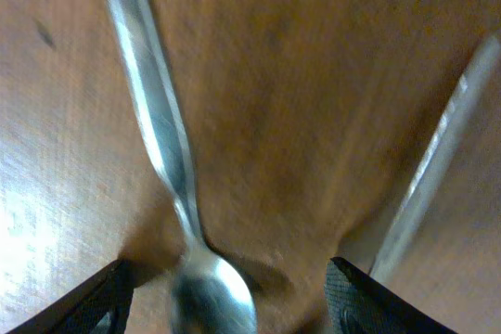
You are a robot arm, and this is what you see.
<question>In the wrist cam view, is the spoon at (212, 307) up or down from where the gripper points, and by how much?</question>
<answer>Down: 0.7 inches.</answer>
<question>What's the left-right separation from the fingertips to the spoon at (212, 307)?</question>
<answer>Left: 0.2 inches.</answer>
